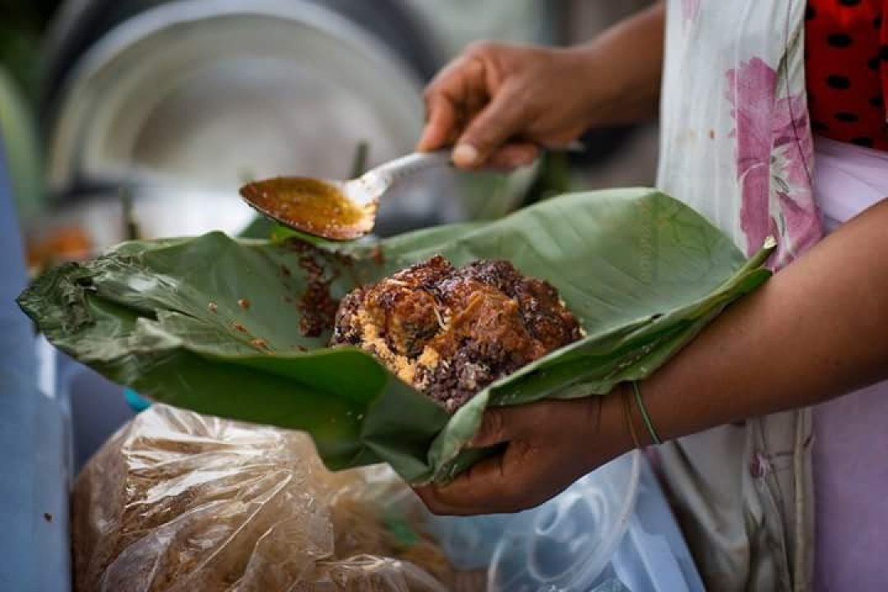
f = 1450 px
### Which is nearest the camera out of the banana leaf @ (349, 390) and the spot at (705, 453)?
The banana leaf @ (349, 390)

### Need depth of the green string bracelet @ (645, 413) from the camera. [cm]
77.3 centimetres

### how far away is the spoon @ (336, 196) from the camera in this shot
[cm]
96.7 centimetres

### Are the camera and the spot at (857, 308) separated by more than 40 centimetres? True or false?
True

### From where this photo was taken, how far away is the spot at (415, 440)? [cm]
77.1 centimetres

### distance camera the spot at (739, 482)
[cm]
90.2 centimetres

